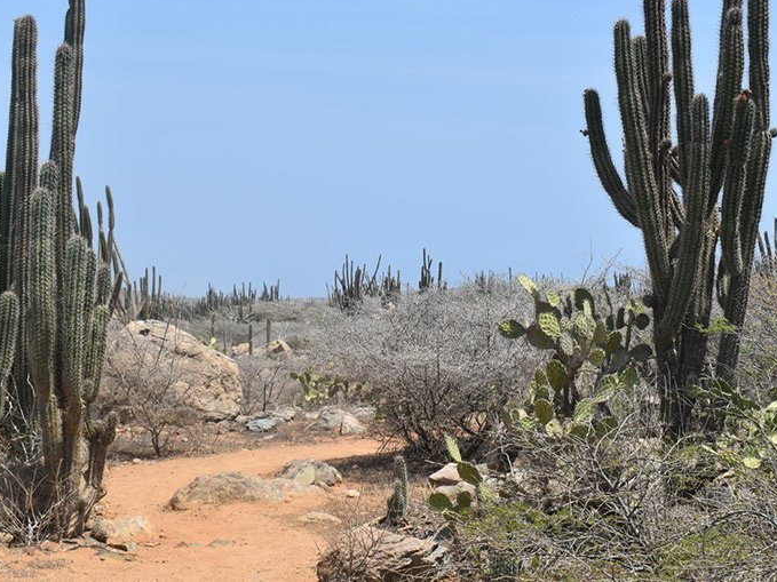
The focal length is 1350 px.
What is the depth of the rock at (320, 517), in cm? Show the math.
Edges: (299, 518), (340, 520)
Real span ≈ 33.9 cm
Span in pixels = √((340 − 299)² + (520 − 518)²) = 41 px
Distance = focal length × real span ÷ span in pixels = 1350 × 33.9 ÷ 41 = 1116.2 cm
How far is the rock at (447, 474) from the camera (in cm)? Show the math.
Edges: (428, 482), (458, 471)
Real span ≈ 25.0 cm
Span in pixels = √((458 − 428)² + (482 − 471)²) = 32 px
Distance = focal length × real span ÷ span in pixels = 1350 × 25.0 ÷ 32 = 1054.7 cm
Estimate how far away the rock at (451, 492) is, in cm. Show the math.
Edges: (432, 492), (475, 491)
Real span ≈ 33.0 cm
Span in pixels = √((475 − 432)² + (492 − 491)²) = 43 px
Distance = focal length × real span ÷ span in pixels = 1350 × 33.0 ÷ 43 = 1036.0 cm
